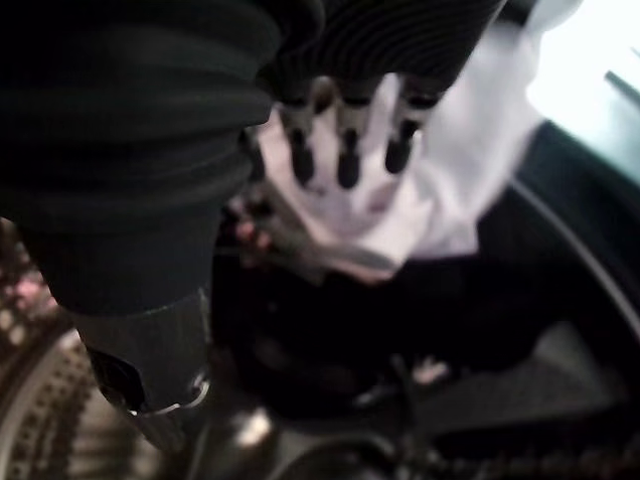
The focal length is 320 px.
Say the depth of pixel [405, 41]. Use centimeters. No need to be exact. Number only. 8
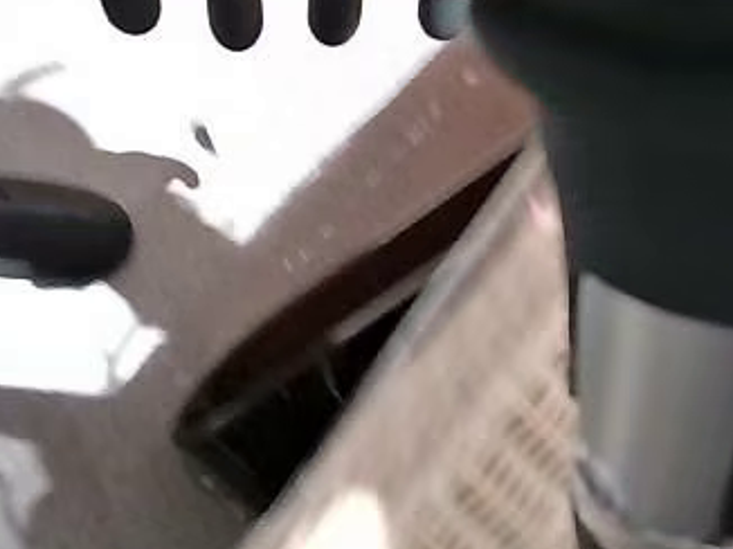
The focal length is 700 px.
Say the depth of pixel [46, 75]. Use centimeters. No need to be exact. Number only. 44
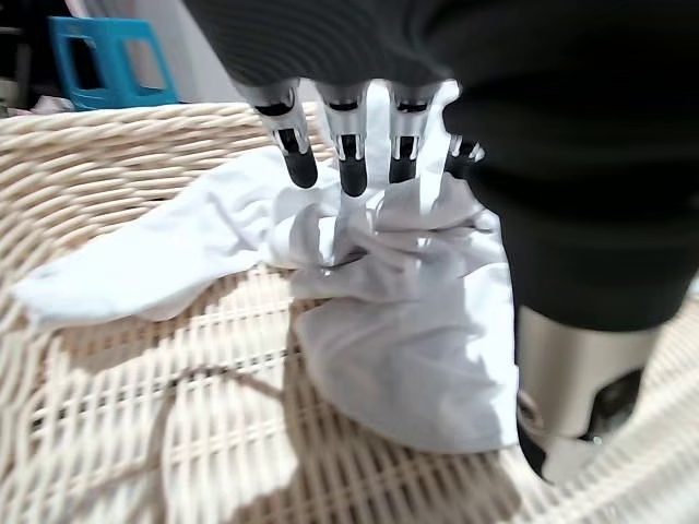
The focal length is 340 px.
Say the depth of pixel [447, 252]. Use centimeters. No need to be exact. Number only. 16
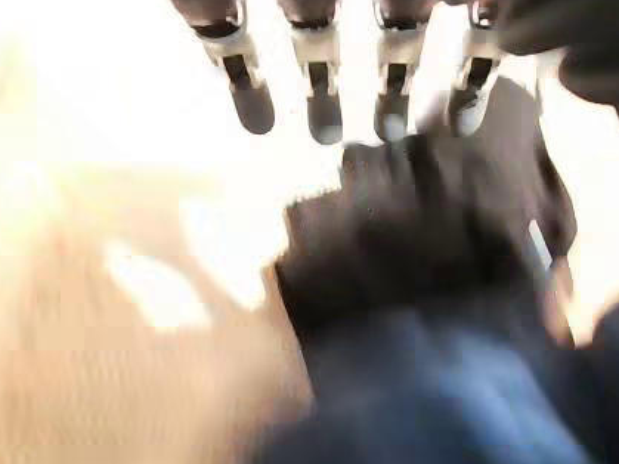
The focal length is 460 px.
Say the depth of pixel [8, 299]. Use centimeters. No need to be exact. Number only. 18
